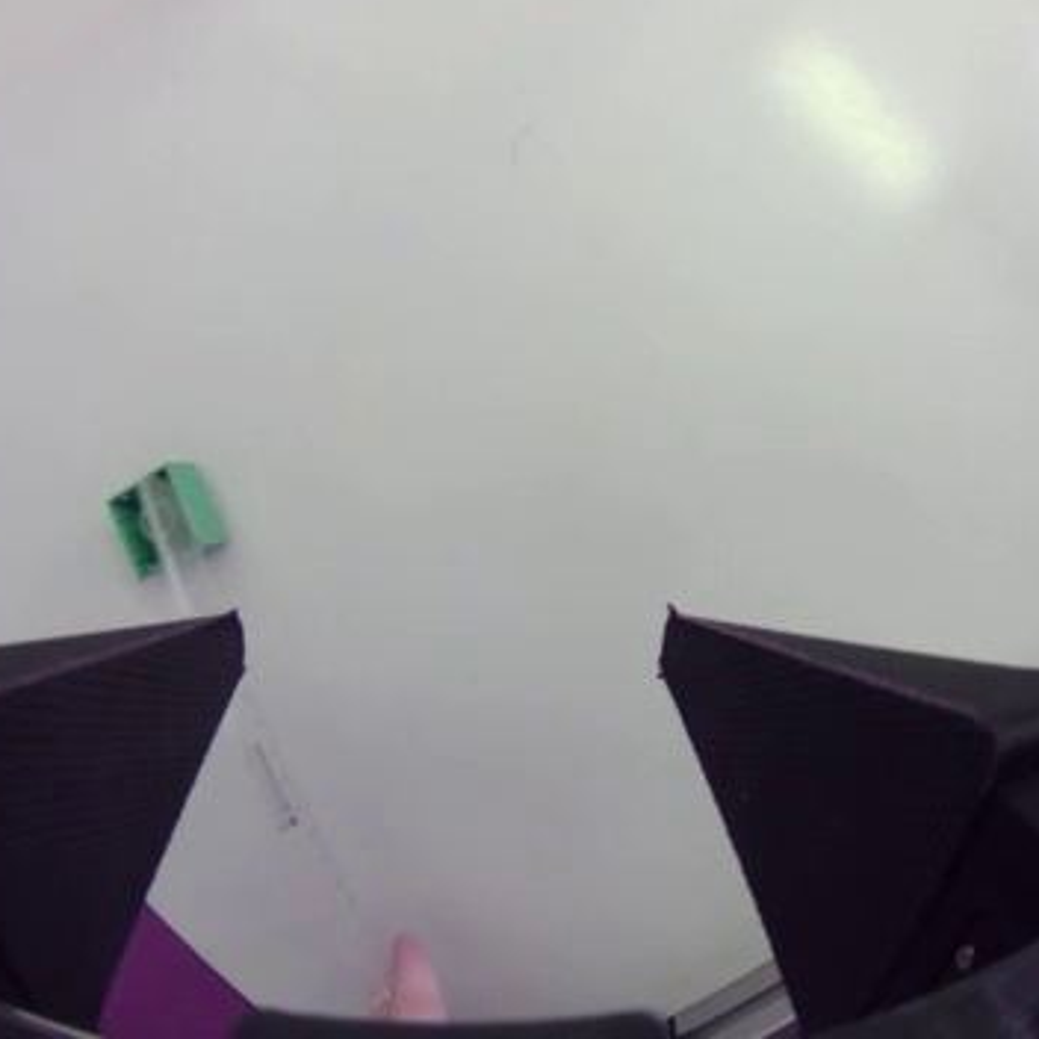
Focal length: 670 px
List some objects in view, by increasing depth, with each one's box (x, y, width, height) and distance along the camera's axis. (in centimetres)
green plastic block: [153, 463, 74, 86]; 22.4 cm
green plastic block: [109, 487, 53, 92]; 23.4 cm

